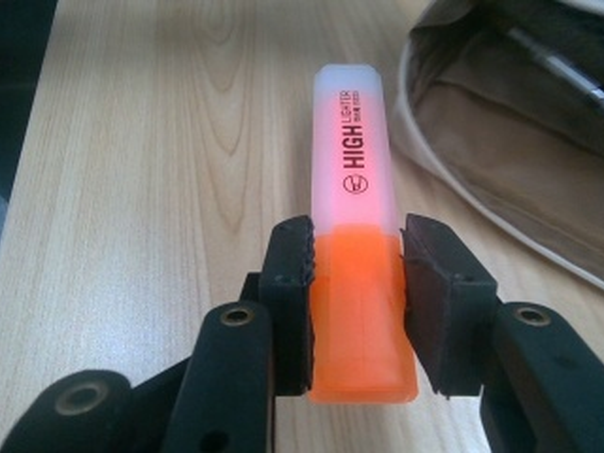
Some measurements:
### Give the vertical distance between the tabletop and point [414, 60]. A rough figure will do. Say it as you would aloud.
Two centimetres.

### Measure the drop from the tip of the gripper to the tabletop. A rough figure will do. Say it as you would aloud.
Four centimetres.

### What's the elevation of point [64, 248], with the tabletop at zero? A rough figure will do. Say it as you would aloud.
Zero centimetres.

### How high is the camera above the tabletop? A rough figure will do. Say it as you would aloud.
Fourteen centimetres.

